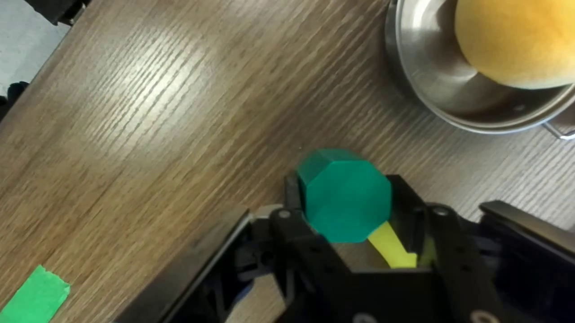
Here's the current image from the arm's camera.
Question: Depth check: is the round yellow-orange ball seen at x=516, y=41 in front of the shiny round metal pan seen at x=442, y=85 from the camera's point of view? Return JSON.
Answer: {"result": true}

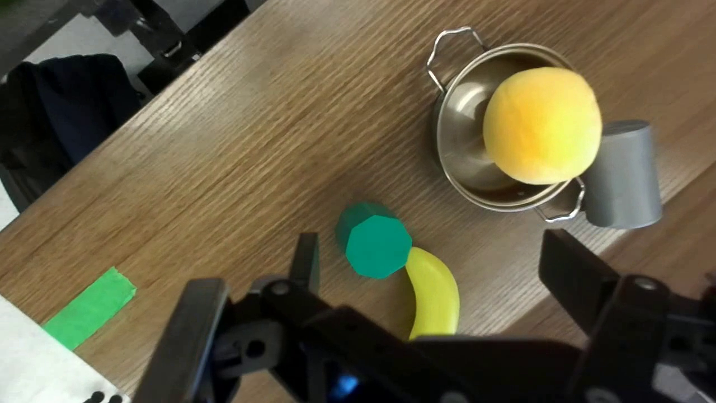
Question: Depth check: is point x=699, y=259 in front of the banana seen at x=437, y=296 from the camera's point of view? Return JSON.
Answer: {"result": false}

